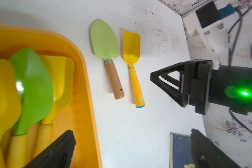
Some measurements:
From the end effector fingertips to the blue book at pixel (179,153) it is 16.8 inches.
